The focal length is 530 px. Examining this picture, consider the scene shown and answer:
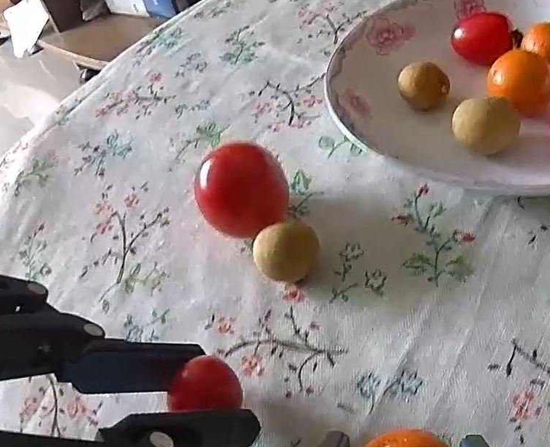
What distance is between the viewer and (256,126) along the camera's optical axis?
304 millimetres

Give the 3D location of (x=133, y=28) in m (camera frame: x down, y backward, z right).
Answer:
(-0.321, -0.830, -0.242)

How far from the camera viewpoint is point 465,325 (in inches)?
7.45

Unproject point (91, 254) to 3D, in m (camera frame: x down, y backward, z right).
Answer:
(0.013, -0.279, -0.099)

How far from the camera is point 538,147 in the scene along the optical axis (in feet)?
0.732

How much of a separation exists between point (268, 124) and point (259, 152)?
71mm

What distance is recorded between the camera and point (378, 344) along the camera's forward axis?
0.646ft

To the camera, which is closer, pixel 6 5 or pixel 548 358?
pixel 548 358

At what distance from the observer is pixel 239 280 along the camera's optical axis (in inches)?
9.36

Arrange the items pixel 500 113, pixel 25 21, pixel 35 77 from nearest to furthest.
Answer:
pixel 500 113
pixel 25 21
pixel 35 77

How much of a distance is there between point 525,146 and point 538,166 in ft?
0.047

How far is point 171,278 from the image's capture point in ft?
0.826

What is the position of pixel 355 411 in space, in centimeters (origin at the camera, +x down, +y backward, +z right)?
(6.6, -18.2, 2.8)

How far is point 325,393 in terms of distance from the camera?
0.191m

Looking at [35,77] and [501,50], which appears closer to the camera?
[501,50]

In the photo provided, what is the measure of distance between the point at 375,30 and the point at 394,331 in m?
0.174

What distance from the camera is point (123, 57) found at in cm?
41.0

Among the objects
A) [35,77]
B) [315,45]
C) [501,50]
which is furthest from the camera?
[35,77]

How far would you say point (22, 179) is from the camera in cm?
33.5

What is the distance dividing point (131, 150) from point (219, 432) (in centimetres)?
21.2

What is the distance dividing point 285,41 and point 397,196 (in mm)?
172

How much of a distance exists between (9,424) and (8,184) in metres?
0.172

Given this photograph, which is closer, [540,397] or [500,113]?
[540,397]
